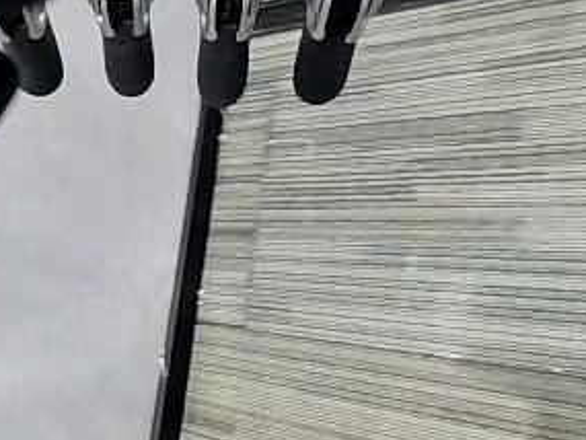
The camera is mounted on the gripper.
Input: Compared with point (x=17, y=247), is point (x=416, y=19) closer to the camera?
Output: No.
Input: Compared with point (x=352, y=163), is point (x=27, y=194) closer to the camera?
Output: Yes.
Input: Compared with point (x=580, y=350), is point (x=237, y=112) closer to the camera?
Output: No.
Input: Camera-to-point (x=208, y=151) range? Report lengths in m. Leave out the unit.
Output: 0.80
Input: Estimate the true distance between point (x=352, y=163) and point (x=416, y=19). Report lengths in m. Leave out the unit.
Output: 0.17
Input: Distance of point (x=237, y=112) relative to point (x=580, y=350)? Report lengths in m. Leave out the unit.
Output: 0.46
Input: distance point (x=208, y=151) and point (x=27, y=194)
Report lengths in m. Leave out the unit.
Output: 0.28
